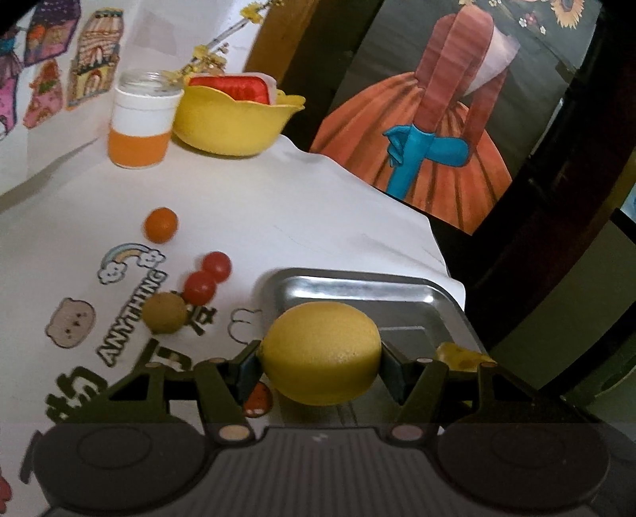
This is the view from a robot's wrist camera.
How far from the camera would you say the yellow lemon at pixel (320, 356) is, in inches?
Approximately 4.8 inches.
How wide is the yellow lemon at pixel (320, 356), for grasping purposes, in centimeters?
Best guess: 5.7 centimeters.
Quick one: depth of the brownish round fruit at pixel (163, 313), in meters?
Its depth is about 0.159 meters.
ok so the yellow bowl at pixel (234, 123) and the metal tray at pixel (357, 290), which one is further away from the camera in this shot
That would be the yellow bowl.
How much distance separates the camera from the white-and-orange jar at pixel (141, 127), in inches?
I'd say 9.6 inches.
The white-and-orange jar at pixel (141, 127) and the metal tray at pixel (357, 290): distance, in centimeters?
roughly 28.6 centimeters
